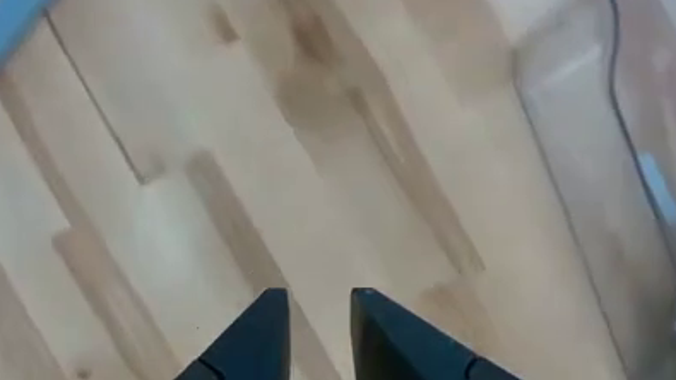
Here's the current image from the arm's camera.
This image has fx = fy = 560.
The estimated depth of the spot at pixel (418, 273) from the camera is 0.31 m.
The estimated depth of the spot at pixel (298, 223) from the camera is 0.31 m.
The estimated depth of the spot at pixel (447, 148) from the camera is 0.32 m.
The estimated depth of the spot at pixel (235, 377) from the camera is 0.07 m.
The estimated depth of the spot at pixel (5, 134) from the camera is 0.29 m.
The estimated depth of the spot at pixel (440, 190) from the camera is 0.32 m.
